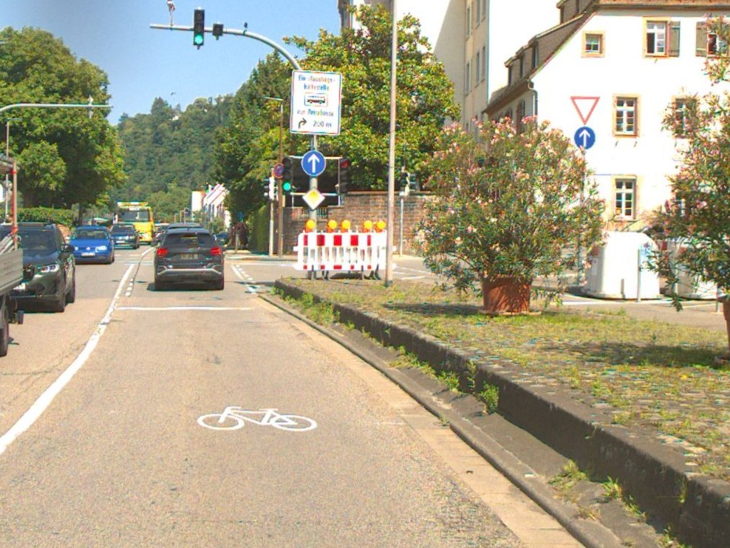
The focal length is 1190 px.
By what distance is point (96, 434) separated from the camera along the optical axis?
29.8ft

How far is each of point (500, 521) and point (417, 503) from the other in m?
0.56

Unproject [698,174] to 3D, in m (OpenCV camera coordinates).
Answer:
(2.72, -0.77, 9.91)

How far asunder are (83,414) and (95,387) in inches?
65.3

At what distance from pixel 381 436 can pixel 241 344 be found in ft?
24.3

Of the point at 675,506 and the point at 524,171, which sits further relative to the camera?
the point at 524,171

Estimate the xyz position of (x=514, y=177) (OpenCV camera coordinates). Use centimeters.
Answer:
(205, -128, 1657)

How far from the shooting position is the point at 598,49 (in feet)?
161

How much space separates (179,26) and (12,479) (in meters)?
23.0

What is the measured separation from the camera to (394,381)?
1250cm

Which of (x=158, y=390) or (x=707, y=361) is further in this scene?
(x=158, y=390)

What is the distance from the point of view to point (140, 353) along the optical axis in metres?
15.2

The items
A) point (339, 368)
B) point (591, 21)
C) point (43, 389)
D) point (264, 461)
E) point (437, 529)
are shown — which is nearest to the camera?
point (437, 529)

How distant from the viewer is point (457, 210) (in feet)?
54.0

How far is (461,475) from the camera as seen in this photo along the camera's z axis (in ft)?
25.4

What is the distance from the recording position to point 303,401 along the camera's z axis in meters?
10.9

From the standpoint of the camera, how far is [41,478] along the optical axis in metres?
7.51

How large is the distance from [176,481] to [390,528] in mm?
1554

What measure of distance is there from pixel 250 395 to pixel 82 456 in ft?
10.5

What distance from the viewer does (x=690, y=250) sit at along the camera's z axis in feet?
34.1

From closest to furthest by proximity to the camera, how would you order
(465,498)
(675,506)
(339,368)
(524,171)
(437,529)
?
(675,506)
(437,529)
(465,498)
(339,368)
(524,171)

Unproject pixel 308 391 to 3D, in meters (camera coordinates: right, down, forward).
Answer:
(-0.55, 1.09, 11.59)

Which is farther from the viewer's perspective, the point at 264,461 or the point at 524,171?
the point at 524,171
